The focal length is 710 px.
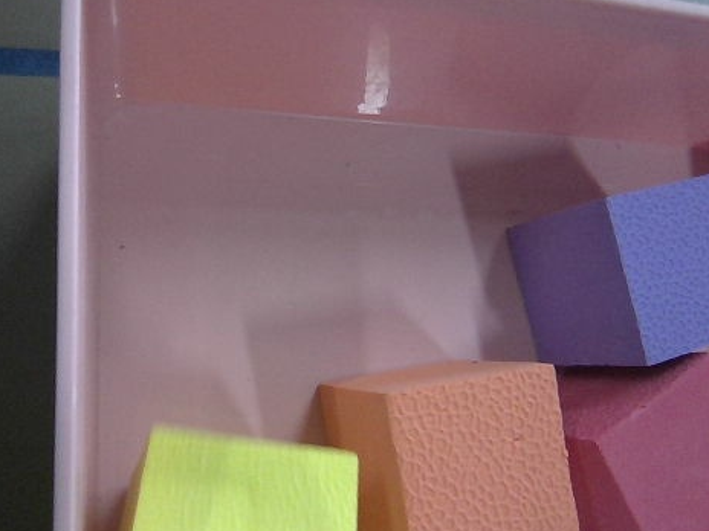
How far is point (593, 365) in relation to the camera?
11.52 inches

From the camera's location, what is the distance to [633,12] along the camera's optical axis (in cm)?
21.4

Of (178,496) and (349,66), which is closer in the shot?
(178,496)

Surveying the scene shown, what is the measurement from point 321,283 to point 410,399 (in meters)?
0.07

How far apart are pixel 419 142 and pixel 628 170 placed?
0.347 ft

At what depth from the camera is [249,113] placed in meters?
0.27

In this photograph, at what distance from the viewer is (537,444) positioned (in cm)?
23.1

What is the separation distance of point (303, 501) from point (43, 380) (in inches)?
4.09

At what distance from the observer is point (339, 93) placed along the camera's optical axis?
26.1 centimetres

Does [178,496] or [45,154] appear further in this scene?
[45,154]

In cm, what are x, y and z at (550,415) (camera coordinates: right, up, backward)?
(6.3, -4.9, -23.4)

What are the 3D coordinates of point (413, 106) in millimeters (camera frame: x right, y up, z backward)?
(23, 62, -277)

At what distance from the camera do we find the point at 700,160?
1.149 ft

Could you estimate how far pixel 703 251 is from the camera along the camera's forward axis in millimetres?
270

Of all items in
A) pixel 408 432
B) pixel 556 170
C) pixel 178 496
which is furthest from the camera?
pixel 556 170

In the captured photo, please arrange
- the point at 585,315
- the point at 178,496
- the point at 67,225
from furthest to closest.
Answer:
1. the point at 585,315
2. the point at 178,496
3. the point at 67,225

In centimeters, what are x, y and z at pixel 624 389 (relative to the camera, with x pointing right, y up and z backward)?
(9.8, -4.6, -26.6)

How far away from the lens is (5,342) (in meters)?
0.23

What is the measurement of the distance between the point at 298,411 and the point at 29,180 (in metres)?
0.13

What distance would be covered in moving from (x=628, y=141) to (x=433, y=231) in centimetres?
11.1

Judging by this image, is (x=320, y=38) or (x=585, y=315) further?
(x=585, y=315)

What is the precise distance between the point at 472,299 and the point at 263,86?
121 millimetres

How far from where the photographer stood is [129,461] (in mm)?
238
